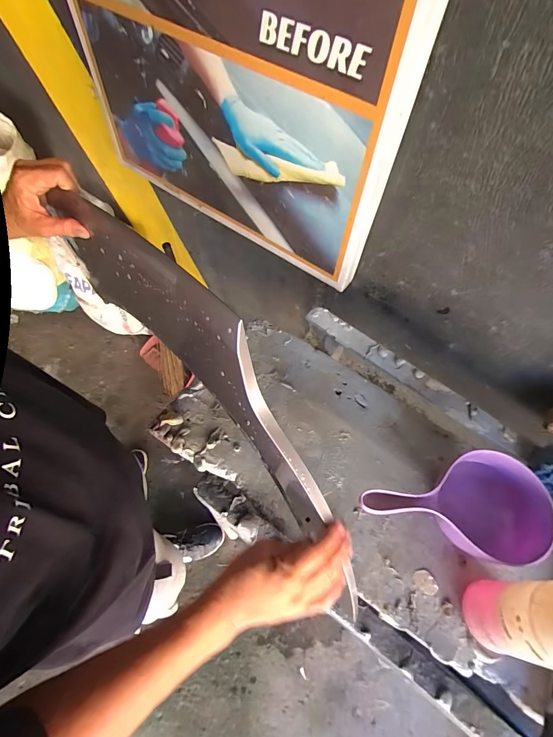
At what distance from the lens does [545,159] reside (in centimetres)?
45.8

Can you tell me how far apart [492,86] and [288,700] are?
63.31 inches

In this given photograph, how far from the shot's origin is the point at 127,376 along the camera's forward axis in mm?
1623

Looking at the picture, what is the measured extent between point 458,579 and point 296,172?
75.8 centimetres

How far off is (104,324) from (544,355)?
1.652 meters

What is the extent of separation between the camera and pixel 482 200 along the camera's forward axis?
54.1 centimetres

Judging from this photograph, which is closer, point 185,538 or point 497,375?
point 497,375

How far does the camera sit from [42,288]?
1.579 meters

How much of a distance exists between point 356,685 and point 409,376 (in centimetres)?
114.1

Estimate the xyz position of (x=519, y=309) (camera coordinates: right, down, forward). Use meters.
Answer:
(0.437, -0.106, 0.614)

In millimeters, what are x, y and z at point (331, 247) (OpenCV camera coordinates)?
(120, -266, 750)

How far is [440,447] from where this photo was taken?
2.024ft

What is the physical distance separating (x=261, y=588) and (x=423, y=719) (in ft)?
4.241

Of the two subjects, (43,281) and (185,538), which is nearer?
(185,538)

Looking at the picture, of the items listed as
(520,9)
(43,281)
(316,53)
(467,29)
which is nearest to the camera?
(520,9)

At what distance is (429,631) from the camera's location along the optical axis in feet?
1.572

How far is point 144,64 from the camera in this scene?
71.4cm

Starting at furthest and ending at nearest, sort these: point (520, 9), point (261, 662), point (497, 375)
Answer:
point (261, 662) > point (497, 375) > point (520, 9)

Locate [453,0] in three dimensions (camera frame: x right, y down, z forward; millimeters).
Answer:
(215, -447, 415)

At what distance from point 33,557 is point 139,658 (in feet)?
0.454

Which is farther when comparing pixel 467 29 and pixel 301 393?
pixel 301 393

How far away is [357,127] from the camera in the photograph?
1.767ft

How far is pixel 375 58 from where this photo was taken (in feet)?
1.527
